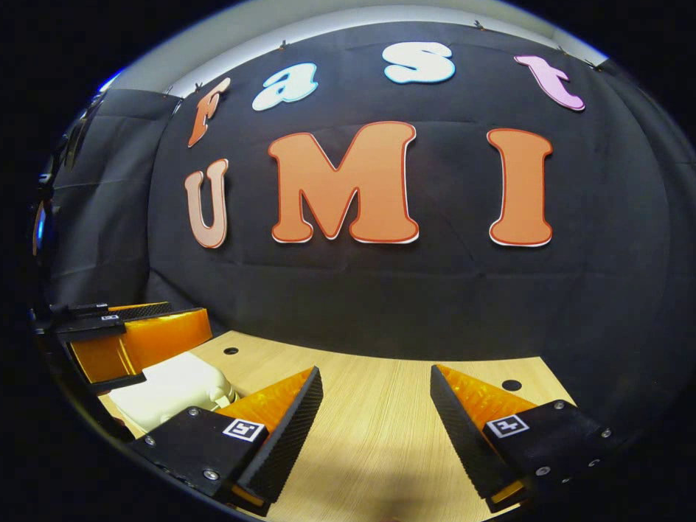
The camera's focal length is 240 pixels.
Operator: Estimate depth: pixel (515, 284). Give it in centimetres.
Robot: About 45.7 centimetres.
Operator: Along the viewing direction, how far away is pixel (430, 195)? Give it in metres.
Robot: About 0.473 metres.
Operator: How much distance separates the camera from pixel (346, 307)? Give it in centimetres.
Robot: About 63.5 centimetres.
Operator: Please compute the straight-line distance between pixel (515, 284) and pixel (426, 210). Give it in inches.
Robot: About 11.6 inches.
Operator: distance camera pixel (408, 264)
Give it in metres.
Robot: About 0.539 metres.
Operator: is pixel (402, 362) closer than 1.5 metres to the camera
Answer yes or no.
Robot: Yes.
